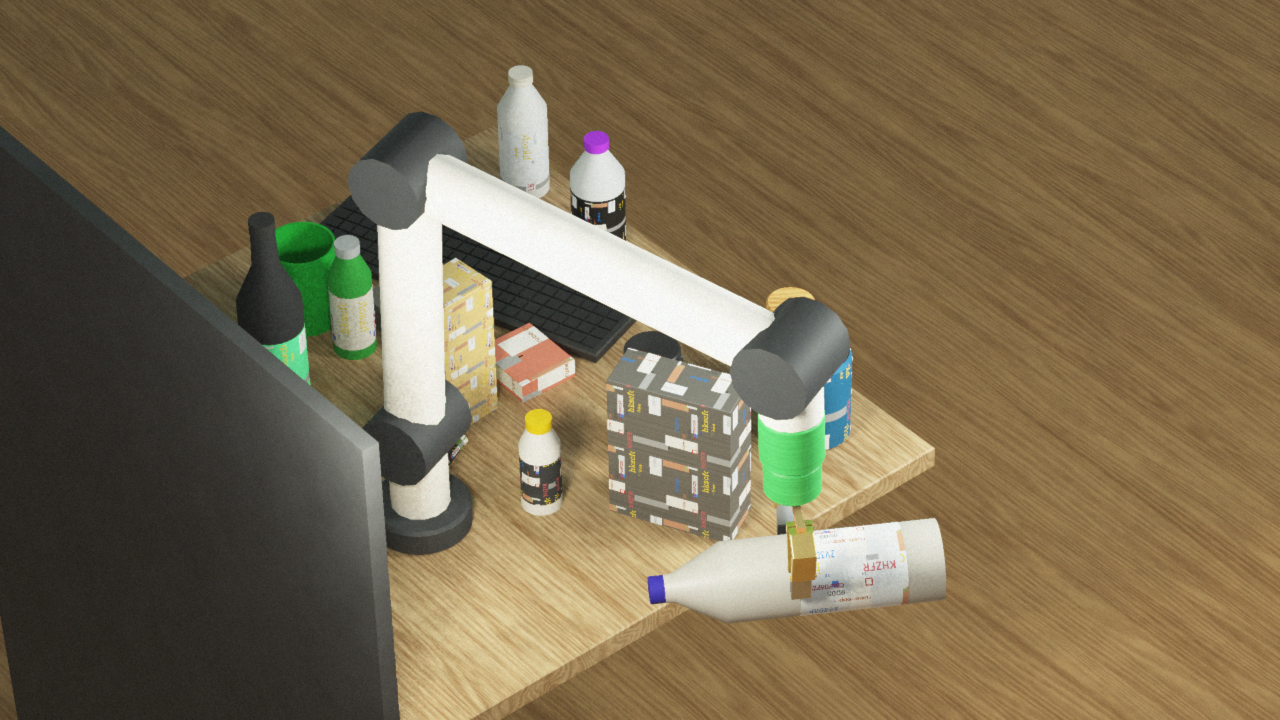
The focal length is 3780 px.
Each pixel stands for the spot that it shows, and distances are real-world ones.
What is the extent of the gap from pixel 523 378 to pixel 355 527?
0.69 m

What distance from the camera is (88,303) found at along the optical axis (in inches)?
160.70

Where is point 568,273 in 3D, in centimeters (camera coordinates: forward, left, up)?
(387.4, 7.3, 8.9)

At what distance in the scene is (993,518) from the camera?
5336 millimetres

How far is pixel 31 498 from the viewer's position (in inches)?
176.19

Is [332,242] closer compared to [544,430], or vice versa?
[544,430]

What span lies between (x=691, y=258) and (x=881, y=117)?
18.74 inches

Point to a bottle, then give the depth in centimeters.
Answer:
(540, 465), 424.5 centimeters

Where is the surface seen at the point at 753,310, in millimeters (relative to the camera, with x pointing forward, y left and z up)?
(3825, -115, 50)

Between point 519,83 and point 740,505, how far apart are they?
0.69 metres

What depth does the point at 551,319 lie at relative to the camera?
4538mm

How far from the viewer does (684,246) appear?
5825mm

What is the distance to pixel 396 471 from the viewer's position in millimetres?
4179

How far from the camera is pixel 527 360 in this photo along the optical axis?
446.3 cm

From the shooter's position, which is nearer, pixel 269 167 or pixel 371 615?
pixel 371 615

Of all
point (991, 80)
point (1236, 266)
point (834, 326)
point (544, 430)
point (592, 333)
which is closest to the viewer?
point (834, 326)

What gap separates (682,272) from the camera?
385.4 centimetres

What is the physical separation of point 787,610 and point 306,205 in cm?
211.1
